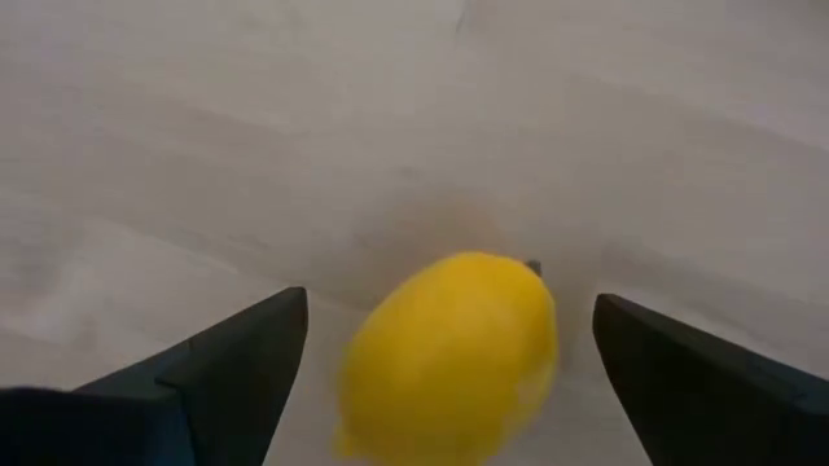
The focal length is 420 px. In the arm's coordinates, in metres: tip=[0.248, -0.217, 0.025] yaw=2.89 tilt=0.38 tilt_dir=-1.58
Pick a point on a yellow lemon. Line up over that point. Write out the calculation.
Yellow lemon: pixel (451, 356)
Where the gripper would land: (458, 306)
Offset right in the image ≈ -0.002 m
Offset up in the image ≈ -0.010 m
Image right, in the arm's axes = (cos(yaw), sin(yaw)) = (cos(2.89), sin(2.89)) = (-0.969, 0.249)
Image up, in the arm's axes = (-sin(yaw), cos(yaw)) = (-0.249, -0.969)
Move = offset right × image right + offset up × image up = -0.002 × (-0.969, 0.249) + (-0.010) × (-0.249, -0.969) = (0.004, 0.009) m
Goal = tip + move = (0.248, -0.217) + (0.004, 0.009) = (0.252, -0.208) m
Length of the move = √(0.004² + 0.009²) = 0.010 m
Already lined up (within 0.02 m)? 0.010 < 0.02, so yes
